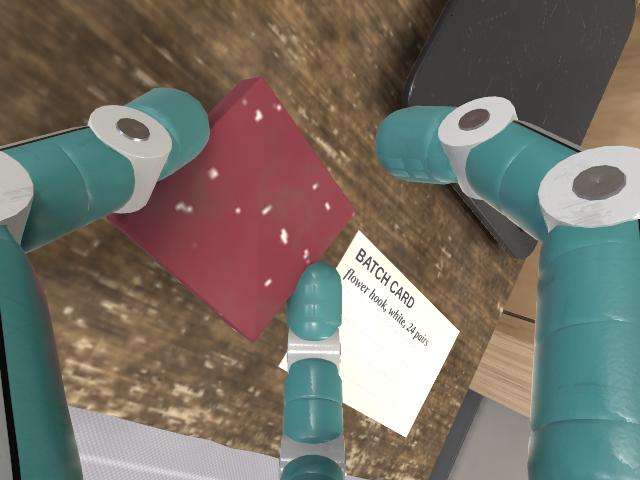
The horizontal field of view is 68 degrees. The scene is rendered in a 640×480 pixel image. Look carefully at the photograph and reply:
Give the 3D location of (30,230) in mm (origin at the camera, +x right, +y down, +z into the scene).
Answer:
(-46, -2, 76)

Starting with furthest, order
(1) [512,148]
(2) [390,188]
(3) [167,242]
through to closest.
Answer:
1. (2) [390,188]
2. (3) [167,242]
3. (1) [512,148]

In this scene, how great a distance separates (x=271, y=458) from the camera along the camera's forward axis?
121.7cm

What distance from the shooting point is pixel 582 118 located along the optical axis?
1.082ft

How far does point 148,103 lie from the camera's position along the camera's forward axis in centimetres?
10.5

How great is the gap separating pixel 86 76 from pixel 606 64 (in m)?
0.342

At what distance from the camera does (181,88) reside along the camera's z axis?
0.165 meters

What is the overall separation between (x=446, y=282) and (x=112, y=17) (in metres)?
0.224

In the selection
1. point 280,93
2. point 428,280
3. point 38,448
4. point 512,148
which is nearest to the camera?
point 38,448

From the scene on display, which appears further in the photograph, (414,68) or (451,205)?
(451,205)

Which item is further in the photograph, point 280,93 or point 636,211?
point 280,93

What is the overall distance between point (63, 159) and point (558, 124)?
308 millimetres

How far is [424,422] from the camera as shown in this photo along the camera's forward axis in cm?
30.8

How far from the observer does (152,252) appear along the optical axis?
12.0 centimetres

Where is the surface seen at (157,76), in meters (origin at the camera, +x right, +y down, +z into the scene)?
(-0.054, -0.054, 0.159)

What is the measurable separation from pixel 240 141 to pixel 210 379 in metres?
0.109

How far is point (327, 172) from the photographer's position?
5.93 inches

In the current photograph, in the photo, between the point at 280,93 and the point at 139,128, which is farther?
the point at 280,93

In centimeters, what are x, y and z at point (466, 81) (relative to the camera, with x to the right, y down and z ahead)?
(7.3, -7.9, 23.8)

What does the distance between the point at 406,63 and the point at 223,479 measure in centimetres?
114.0

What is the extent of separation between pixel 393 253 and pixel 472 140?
16.1 cm

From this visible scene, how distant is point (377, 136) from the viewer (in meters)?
0.119

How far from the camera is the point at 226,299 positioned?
13.6 cm
